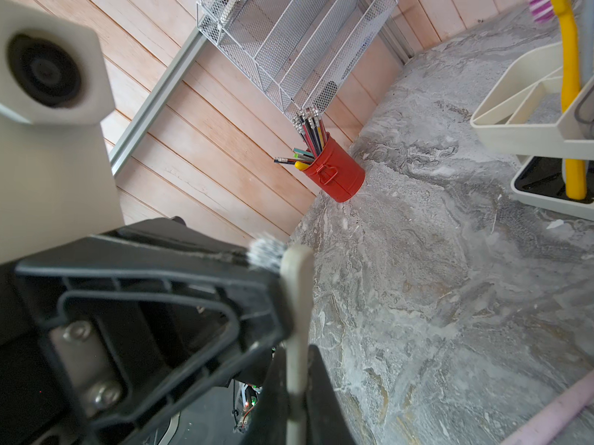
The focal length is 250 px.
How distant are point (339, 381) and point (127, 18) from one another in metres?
0.763

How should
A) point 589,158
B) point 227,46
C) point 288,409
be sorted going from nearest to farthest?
point 288,409, point 589,158, point 227,46

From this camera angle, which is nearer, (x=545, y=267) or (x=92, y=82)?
(x=92, y=82)

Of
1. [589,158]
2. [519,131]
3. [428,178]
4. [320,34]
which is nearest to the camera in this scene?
[589,158]

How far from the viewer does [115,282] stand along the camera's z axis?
2.89 inches

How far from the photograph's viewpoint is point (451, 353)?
0.251 metres

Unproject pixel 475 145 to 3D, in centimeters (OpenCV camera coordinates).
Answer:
(25.8, -10.4, 35.7)

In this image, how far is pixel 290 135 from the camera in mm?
673

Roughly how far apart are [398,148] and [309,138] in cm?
18.3

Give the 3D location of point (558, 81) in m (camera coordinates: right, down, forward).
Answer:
(0.199, -0.100, 0.187)

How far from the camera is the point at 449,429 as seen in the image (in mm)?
223

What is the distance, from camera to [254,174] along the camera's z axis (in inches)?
26.34

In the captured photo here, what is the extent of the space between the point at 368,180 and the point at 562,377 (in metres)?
0.395

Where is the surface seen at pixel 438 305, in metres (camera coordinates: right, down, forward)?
(0.162, 0.089, 0.284)

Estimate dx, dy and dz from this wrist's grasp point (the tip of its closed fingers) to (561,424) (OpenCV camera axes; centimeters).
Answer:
(18.4, 8.3, 7.9)

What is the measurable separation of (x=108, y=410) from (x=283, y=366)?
5.7cm

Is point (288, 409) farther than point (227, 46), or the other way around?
point (227, 46)

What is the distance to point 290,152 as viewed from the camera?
0.683 m

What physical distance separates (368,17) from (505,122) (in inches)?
21.26

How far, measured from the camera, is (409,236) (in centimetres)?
36.7

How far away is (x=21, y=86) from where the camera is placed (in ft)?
0.248

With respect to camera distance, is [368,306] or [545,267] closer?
[545,267]

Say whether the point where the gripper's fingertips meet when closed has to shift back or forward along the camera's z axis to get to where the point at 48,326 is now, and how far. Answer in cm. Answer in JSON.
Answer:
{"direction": "back", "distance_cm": 1.9}

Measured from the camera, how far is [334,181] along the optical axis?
52.4cm

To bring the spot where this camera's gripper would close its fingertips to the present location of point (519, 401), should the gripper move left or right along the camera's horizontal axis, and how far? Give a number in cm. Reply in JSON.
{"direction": "right", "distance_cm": 17.6}

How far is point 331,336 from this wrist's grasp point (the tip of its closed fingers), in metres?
0.318

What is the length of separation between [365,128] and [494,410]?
23.68 inches
